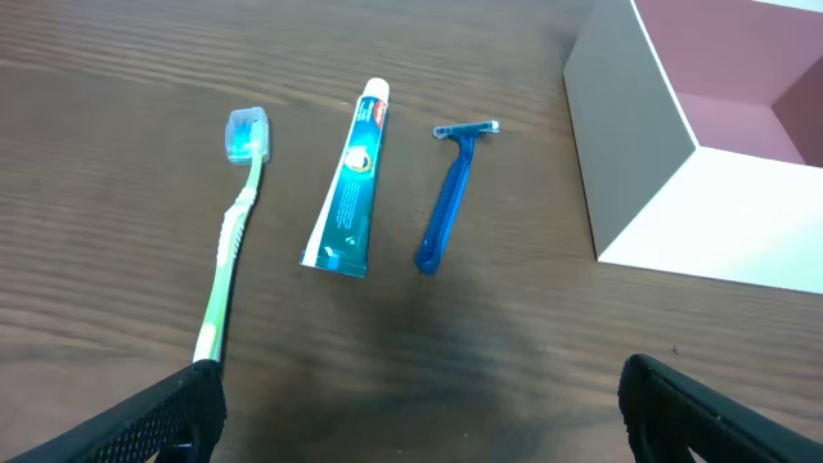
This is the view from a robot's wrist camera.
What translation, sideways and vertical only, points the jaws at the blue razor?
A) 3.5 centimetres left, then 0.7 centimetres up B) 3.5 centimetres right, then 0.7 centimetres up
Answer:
B
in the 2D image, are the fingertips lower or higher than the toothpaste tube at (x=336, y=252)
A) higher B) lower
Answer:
B
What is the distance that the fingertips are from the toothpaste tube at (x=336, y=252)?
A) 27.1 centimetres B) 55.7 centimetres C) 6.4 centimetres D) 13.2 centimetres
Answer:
D
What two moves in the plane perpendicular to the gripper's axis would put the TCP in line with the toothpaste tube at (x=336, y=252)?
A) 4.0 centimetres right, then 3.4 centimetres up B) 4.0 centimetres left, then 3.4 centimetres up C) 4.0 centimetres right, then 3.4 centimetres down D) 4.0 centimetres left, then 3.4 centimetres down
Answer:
D
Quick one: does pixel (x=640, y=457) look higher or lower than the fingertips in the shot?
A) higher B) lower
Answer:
B
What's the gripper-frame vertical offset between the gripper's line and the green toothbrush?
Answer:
1.7 centimetres up.
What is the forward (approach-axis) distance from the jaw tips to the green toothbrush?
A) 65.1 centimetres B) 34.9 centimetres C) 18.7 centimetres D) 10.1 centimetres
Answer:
C
